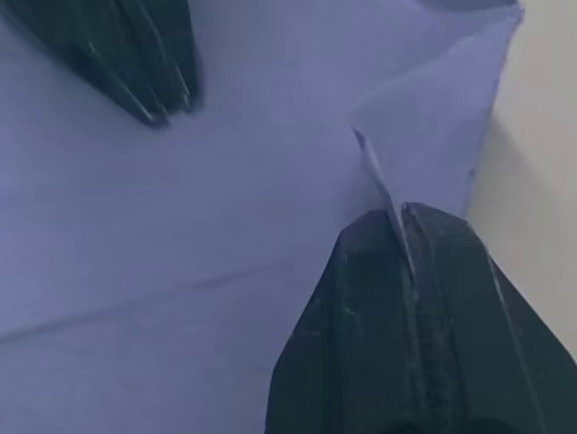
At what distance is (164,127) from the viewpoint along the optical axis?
120 mm

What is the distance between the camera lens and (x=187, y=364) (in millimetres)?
97

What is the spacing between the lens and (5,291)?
0.102 m

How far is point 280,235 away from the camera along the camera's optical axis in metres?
0.109

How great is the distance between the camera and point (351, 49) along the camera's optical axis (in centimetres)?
12.9

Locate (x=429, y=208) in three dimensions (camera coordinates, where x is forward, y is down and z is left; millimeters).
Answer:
(84, -1, -19)

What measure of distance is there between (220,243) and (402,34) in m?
0.063

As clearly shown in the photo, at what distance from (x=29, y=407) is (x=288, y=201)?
50 mm

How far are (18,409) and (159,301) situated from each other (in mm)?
24

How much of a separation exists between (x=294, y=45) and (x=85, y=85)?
0.042 metres

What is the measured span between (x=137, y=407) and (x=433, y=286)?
0.048 metres

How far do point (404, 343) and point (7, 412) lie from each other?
0.061m

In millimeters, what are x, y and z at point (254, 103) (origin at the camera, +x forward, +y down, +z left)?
(123, -22, 6)

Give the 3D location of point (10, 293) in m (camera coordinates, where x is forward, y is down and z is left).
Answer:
(0.102, 0.011, 0.043)

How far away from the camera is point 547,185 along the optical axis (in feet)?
0.421

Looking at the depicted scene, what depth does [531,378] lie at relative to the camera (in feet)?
0.203

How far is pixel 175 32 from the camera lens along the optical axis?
11.3 cm

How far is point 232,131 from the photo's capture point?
120 mm
